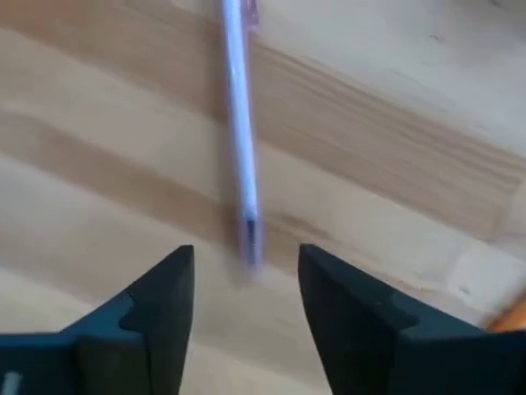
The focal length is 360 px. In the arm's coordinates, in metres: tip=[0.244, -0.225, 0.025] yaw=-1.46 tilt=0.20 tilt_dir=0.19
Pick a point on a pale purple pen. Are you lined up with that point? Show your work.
Pale purple pen: pixel (238, 132)
Where the gripper would land: (243, 227)
Offset right in the picture ~ -0.003 m
Offset up in the picture ~ 0.039 m
Picture right, in the arm's axes = (cos(yaw), sin(yaw)) = (cos(-1.46), sin(-1.46)) = (0.111, -0.994)
Picture up, in the arm's axes = (-sin(yaw), cos(yaw)) = (0.994, 0.111)
Move = offset right * picture right + offset up * picture up = -0.003 * (0.111, -0.994) + 0.039 * (0.994, 0.111) = (0.038, 0.007) m
Goal = tip + move = (0.244, -0.225) + (0.038, 0.007) = (0.282, -0.218) m
Distance to move = sqrt(0.038**2 + 0.007**2) = 0.039 m
Lined up (within 0.02 m)? 0.039 >= 0.02, so no
